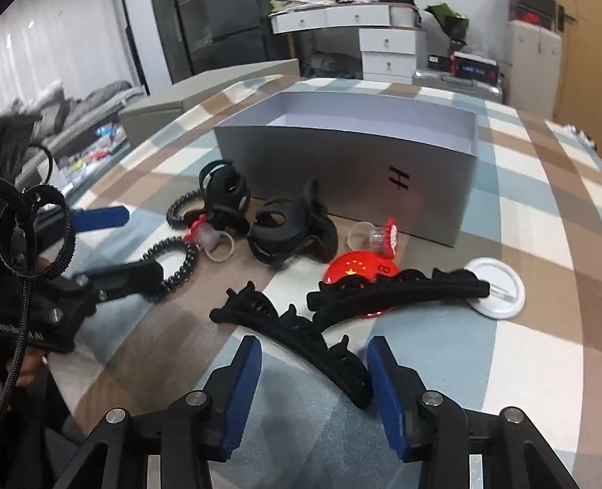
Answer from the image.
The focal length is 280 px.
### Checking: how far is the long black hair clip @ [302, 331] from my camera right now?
12.1 centimeters

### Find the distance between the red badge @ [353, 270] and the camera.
14.9 centimeters

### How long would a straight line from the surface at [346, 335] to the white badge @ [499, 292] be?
9.0 centimeters

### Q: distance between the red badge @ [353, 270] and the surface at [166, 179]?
24.9 centimeters

